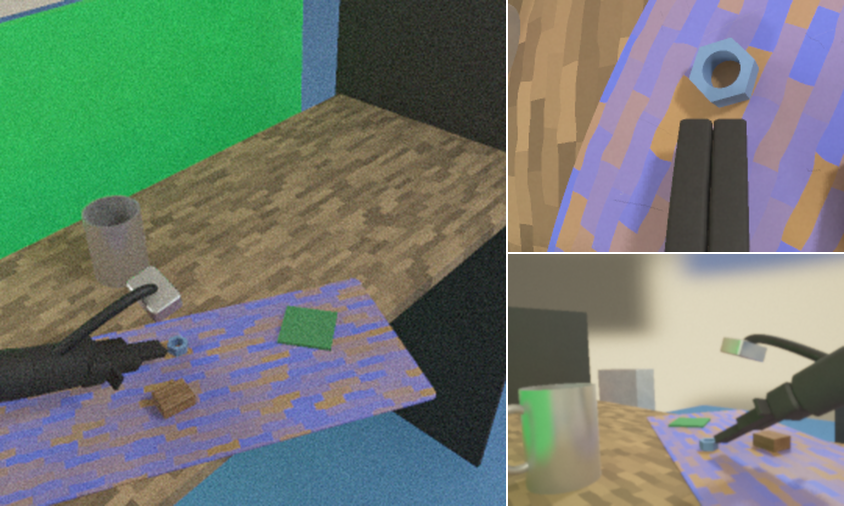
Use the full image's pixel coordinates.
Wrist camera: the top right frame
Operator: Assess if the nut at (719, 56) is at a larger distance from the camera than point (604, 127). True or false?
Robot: false
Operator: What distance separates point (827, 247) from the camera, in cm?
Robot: 11.4 cm
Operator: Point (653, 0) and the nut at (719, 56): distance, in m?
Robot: 0.058 m
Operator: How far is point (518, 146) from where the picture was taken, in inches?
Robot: 7.7 in
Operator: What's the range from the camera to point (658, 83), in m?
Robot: 0.155 m
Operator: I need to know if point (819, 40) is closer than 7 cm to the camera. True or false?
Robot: false
